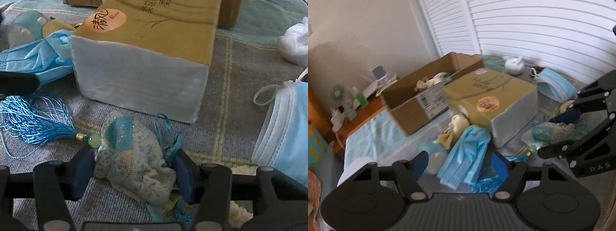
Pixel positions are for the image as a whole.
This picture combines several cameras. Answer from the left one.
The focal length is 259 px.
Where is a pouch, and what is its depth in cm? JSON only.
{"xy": [138, 160], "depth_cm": 12.7}
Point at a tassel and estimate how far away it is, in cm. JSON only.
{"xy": [38, 118], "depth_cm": 18.4}
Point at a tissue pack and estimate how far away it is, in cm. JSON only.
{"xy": [152, 22], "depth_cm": 17.7}
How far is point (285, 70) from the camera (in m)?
0.225
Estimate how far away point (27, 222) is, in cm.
13.1
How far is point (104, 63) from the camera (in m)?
0.177
